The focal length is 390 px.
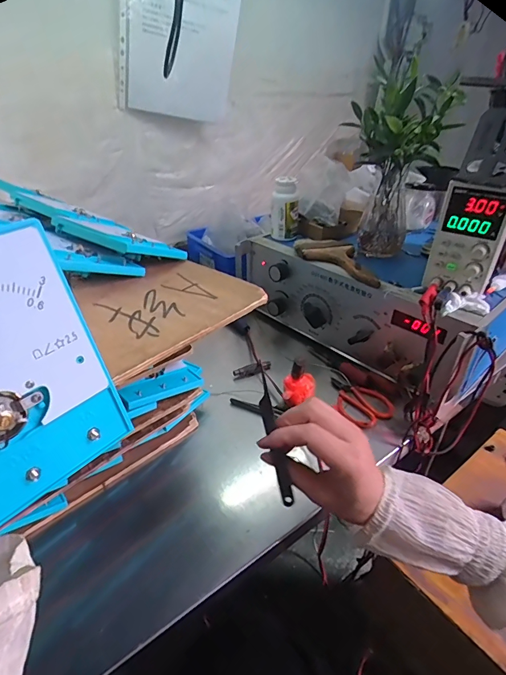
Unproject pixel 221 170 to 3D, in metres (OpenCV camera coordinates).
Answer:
(-0.077, -0.405, 0.950)

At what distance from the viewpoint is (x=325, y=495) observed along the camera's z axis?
333 millimetres

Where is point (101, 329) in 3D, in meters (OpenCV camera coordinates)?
(-0.123, -0.006, 0.317)

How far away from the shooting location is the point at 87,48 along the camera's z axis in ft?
2.267

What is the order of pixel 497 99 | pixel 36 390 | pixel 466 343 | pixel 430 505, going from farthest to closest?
pixel 497 99
pixel 466 343
pixel 430 505
pixel 36 390

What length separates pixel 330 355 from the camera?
68.1 centimetres

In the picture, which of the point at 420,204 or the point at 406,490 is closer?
the point at 406,490

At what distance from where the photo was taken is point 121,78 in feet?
2.435

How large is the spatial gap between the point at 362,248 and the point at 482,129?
25.6 cm

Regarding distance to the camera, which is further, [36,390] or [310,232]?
[310,232]

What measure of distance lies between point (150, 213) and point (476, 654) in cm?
93.3

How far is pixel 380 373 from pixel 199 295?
0.372 meters

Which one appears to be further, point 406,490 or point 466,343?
point 466,343

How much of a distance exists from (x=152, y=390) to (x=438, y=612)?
432mm

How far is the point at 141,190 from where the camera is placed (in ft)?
2.839

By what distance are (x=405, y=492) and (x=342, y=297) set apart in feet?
1.142

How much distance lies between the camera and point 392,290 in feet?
1.906

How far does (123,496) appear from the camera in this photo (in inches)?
19.81

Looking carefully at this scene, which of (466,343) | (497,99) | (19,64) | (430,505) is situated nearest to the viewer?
(430,505)

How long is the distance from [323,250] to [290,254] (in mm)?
61

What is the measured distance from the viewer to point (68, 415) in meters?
0.185

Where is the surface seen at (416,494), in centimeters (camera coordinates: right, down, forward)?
(14.8, 14.2, 35.2)

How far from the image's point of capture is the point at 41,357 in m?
0.170
